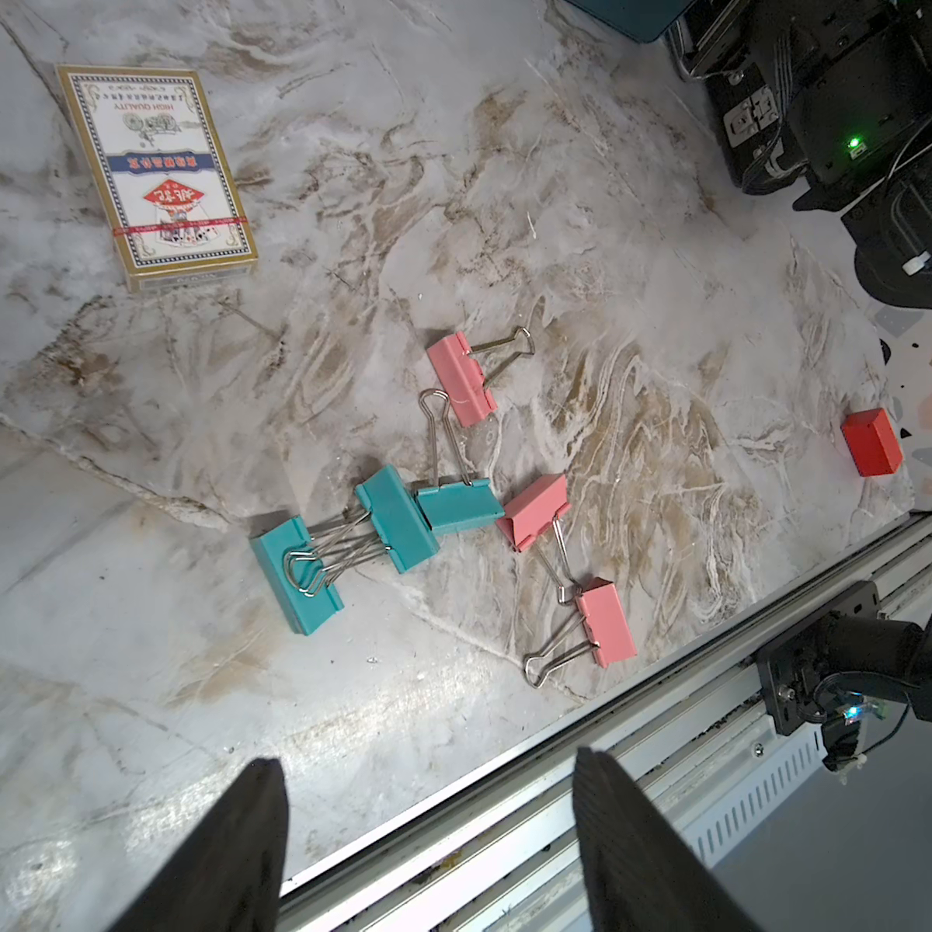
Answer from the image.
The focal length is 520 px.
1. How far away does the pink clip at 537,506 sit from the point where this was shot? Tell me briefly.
Estimated at 32.9 centimeters.
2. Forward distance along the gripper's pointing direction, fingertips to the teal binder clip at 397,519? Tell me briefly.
17.8 centimeters.
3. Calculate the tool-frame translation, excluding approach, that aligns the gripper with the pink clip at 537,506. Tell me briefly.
Go 6.6 centimeters to the right and 7.2 centimeters down.
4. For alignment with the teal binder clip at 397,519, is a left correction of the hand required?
Yes.
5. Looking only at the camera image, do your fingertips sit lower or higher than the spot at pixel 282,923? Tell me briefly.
The fingertips are higher in the camera image.
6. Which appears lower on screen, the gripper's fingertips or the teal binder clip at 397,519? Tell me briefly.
In the 2D image, the gripper's fingertips appear lower than the teal binder clip at 397,519.
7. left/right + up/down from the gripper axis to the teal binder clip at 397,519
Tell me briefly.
Go 1.8 centimeters to the left and 5.3 centimeters down.
